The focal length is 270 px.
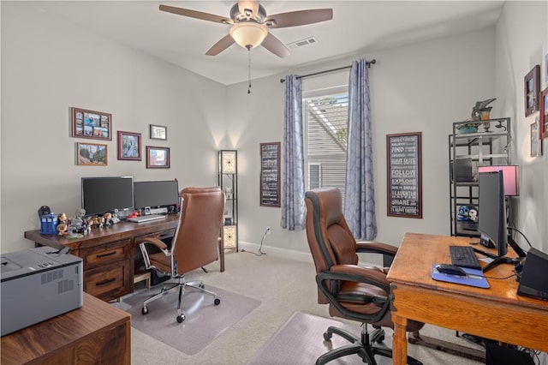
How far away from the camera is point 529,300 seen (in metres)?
1.08

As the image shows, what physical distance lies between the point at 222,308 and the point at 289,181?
1991 millimetres

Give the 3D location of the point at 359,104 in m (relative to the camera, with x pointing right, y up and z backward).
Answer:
(1.08, 0.99, -3.46)

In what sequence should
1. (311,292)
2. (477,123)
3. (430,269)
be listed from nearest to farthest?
(430,269) < (477,123) < (311,292)

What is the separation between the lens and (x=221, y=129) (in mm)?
4691

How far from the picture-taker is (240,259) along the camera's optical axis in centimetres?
414

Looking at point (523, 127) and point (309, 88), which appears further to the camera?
point (309, 88)

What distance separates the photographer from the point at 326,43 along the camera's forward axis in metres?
3.27

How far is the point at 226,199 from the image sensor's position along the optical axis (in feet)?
15.1

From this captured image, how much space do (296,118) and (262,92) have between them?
825mm

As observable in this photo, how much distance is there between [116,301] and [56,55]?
2.47 meters

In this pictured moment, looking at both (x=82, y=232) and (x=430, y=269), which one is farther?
(x=82, y=232)

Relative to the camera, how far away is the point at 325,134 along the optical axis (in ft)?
13.2

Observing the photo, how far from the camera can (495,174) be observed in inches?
59.9

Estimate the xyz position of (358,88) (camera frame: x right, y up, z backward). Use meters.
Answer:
(1.07, 1.19, -3.47)

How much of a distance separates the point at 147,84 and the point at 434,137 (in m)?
3.56

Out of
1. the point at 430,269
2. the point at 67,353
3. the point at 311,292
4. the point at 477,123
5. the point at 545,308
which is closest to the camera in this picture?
the point at 67,353

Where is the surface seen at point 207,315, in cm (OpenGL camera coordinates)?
(-61, -122, -250)

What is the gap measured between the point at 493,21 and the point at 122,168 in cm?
430

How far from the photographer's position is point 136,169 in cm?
341

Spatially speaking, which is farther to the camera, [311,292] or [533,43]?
[311,292]

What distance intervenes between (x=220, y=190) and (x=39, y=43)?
2.16 meters

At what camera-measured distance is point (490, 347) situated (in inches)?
58.8
